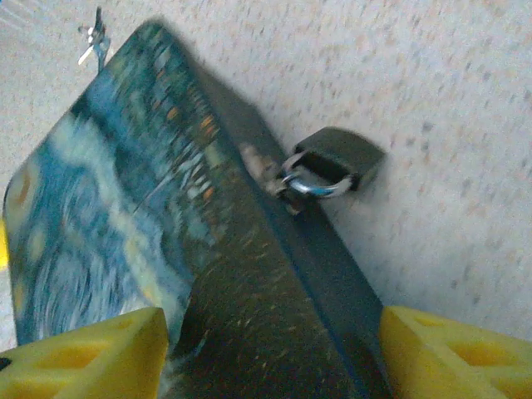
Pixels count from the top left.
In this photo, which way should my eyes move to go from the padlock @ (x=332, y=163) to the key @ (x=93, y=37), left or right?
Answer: left
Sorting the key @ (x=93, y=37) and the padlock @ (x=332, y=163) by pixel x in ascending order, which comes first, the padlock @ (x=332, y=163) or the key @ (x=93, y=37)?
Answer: the key
